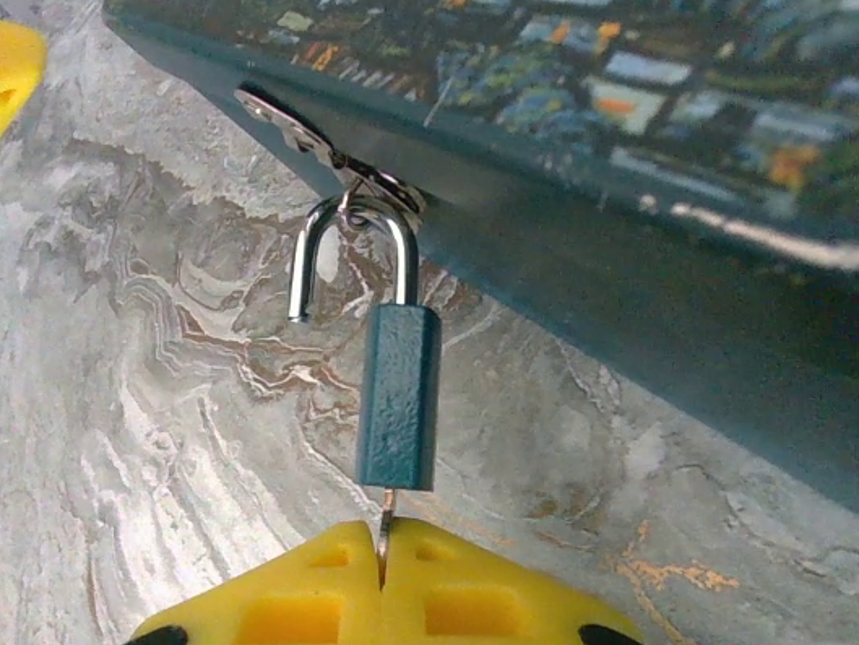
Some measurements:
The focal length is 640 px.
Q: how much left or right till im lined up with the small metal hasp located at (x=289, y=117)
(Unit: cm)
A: left by 1.4
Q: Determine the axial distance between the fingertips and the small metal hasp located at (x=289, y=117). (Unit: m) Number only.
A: 0.031
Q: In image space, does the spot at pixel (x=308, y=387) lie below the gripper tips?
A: no
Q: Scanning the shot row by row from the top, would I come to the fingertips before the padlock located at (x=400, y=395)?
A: no
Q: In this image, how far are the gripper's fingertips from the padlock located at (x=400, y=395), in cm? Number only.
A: 2.6
